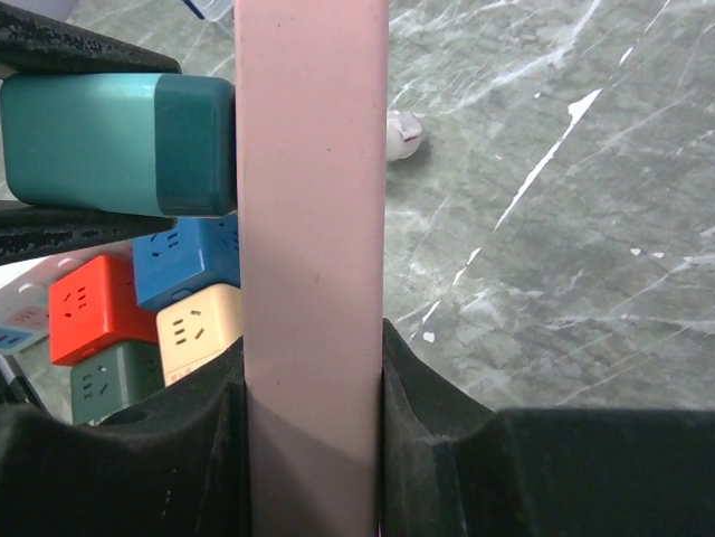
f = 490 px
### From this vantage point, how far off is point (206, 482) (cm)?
7

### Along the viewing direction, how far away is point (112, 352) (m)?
0.31

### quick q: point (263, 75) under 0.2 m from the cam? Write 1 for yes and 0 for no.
1

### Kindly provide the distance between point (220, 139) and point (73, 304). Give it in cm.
29

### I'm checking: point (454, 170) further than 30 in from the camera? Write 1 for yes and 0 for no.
0

